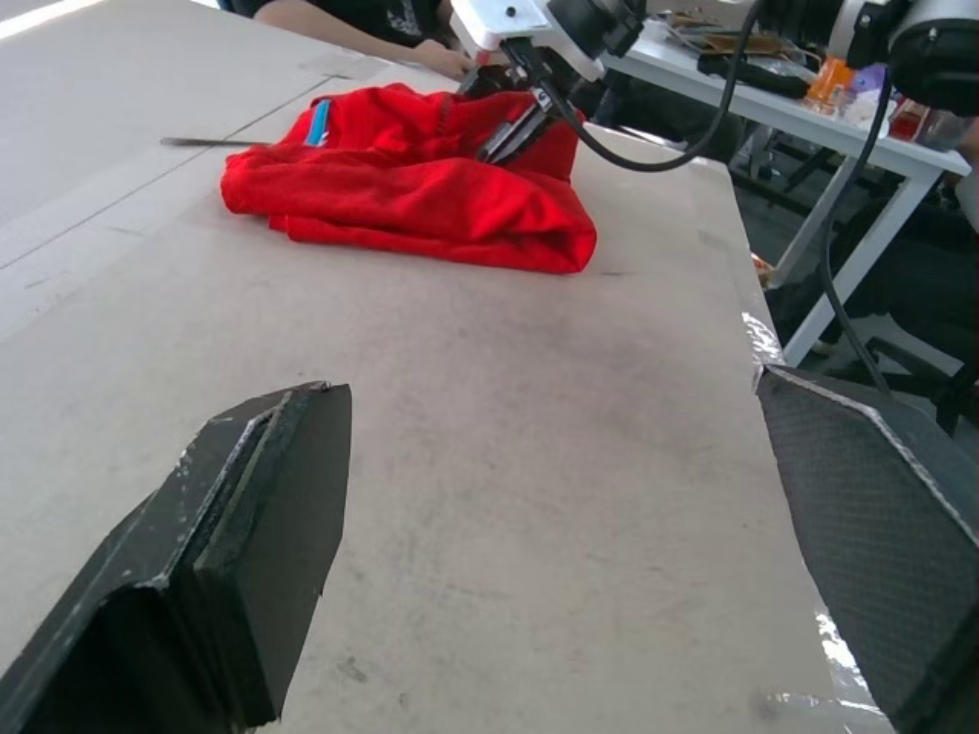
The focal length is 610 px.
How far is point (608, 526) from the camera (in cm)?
22.2
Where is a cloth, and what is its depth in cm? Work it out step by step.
Pixel: (395, 182)
Opposite edges: (248, 150), (569, 186)
Size in pixels = sqrt((569 - 248)^2 + (186 - 150)^2) = 323 px
Actual size ≈ 20.4 cm
Distance = focal length * actual size / size in pixels = 610 * 20.4 / 323 = 38.5 cm
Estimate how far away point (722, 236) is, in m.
0.467
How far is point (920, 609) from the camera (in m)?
0.062
